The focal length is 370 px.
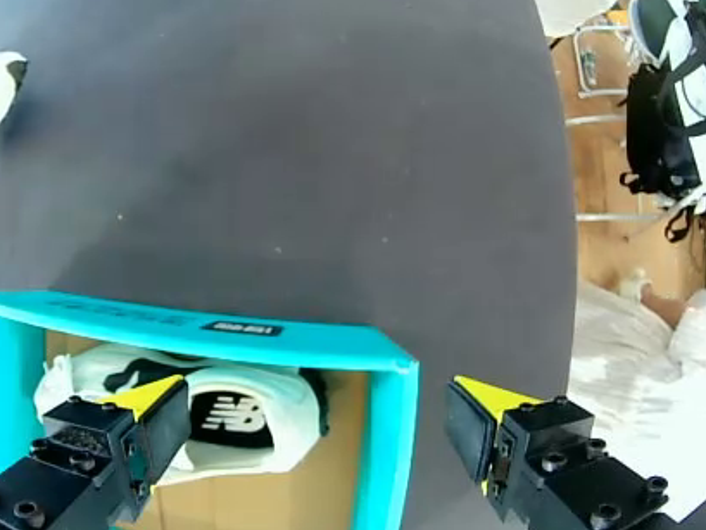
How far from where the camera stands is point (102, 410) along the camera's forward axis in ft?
0.226

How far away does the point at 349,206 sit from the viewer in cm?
33.8

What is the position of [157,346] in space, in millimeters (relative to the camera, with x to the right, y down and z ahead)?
(-111, 48, 185)

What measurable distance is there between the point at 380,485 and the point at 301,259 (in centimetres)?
20.6

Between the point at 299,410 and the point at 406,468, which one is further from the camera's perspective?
the point at 299,410

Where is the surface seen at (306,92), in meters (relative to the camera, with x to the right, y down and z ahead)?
(-0.045, -0.175, 0.340)

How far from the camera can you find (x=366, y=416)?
0.329m

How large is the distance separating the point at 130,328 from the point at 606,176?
1.612 m

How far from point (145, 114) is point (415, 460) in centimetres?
46.1

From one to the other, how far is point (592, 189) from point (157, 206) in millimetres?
1463

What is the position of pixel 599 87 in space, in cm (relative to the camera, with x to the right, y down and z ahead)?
(112.5, -75.9, 121.0)

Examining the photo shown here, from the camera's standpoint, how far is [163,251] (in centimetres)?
31.9

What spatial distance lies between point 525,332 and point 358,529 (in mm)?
263

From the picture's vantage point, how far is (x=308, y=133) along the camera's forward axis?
33.8 centimetres

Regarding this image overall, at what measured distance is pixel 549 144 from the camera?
1.199ft

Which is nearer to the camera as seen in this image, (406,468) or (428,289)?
(406,468)

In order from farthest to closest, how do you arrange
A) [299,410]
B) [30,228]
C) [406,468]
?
[30,228] > [299,410] > [406,468]

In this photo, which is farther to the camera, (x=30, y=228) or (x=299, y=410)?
(x=30, y=228)

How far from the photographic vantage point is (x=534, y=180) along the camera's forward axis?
0.360m

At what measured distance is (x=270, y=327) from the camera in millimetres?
276

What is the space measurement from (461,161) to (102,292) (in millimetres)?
393

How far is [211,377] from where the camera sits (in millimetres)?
239

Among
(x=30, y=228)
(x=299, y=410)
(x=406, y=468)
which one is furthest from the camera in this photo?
(x=30, y=228)
